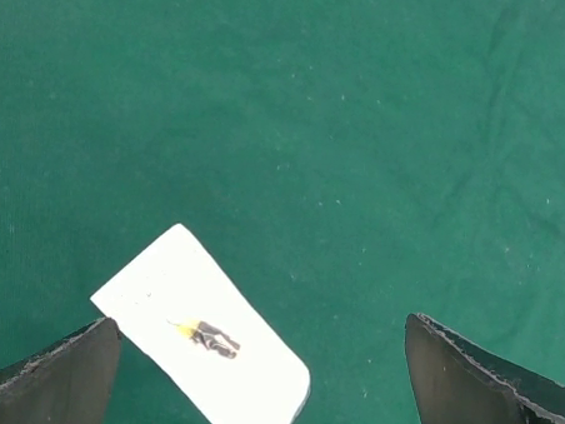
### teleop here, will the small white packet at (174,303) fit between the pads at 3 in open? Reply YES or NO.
YES.

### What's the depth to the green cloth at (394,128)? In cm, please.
30.9 cm.

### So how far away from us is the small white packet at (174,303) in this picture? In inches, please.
9.1 in.

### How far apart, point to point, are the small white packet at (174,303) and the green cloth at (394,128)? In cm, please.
17.6 cm.

